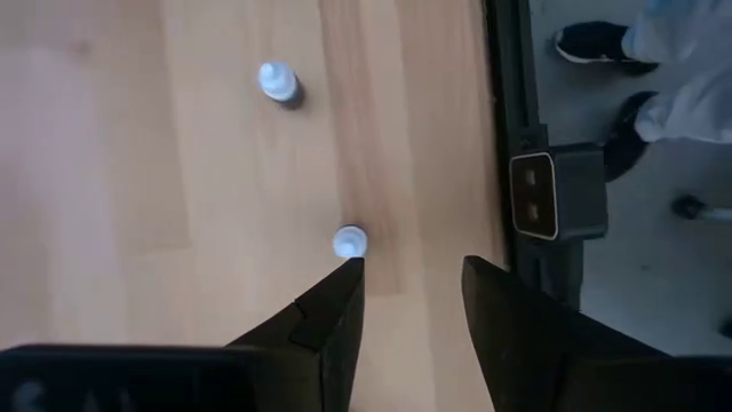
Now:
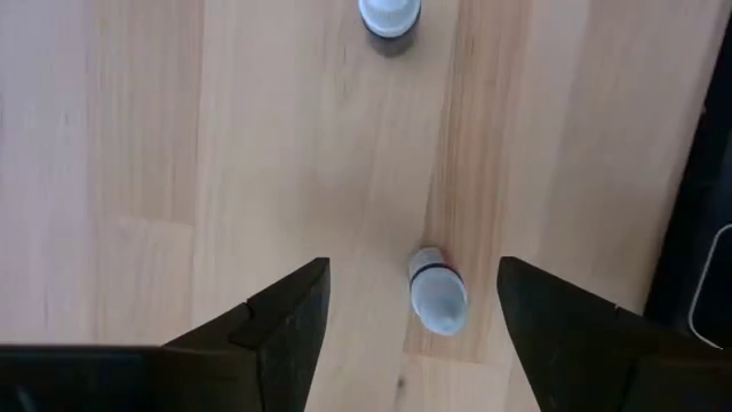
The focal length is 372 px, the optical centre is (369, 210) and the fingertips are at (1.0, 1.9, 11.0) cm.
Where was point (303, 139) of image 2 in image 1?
[251, 172]
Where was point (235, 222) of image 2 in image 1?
[217, 236]
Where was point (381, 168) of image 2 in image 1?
[305, 181]
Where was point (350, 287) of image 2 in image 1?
[303, 262]
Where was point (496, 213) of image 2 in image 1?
[385, 195]
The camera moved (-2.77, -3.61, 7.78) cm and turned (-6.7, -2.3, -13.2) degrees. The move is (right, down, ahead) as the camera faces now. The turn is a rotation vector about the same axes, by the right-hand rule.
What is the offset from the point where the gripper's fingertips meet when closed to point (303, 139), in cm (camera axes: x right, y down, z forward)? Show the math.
Match in image 1: (251, 172)
Lens distortion: small
With the camera's turn undone = (251, 172) rotated by (6.7, 2.3, 13.2) degrees = (282, 104)
Parallax in y = 104 − 139 = -35 px
Pixels from centre = 104 − 210 = -106 px
Depth = (focal length × move down − pixels from centre × move ahead) ÷ parallax = (372 × (-3.61) − (-106) × 7.78) ÷ (-35) = (-1342.92 − (-824.68)) ÷ (-35) = -518.24 ÷ (-35) = 14.8 cm
Right of the camera = (x − centre x) × depth ÷ focal length = (303 − 369) × 14.8 ÷ 372 = -2.6 cm
Down from the camera = (y − centre y) × depth ÷ focal length = (139 − 210) × 14.8 ÷ 372 = -2.8 cm
From the fingertips = (right, down, depth) − fingertips = (-2.6, -2.8, 14.8) − (1.0, 1.9, 11.0) = (-3.6, -4.7, 3.8) cm
If I closed now, would that point be between the fingertips? no
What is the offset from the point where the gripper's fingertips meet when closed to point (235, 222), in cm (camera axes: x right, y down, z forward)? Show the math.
Match in image 1: (217, 236)
Lens distortion: small
With the camera's turn undone = (217, 236) rotated by (6.7, 2.3, 13.2) degrees = (237, 159)
Parallax in y = 159 − 222 = -63 px
Pixels from centre = 159 − 210 = -51 px
Depth = (focal length × move down − pixels from centre × move ahead) ÷ parallax = (372 × (-3.61) − (-51) × 7.78) ÷ (-63) = (-1342.92 − (-396.78)) ÷ (-63) = -946.14 ÷ (-63) = 15.0 cm
Right of the camera = (x − centre x) × depth ÷ focal length = (235 − 369) × 15.0 ÷ 372 = -5.4 cm
Down from the camera = (y − centre y) × depth ÷ focal length = (222 − 210) × 15.0 ÷ 372 = 0.5 cm
From the fingertips = (right, down, depth) − fingertips = (-5.4, 0.5, 15.0) − (1.0, 1.9, 11.0) = (-6.4, -1.4, 4.0) cm
If I closed now, would that point be between the fingertips? no
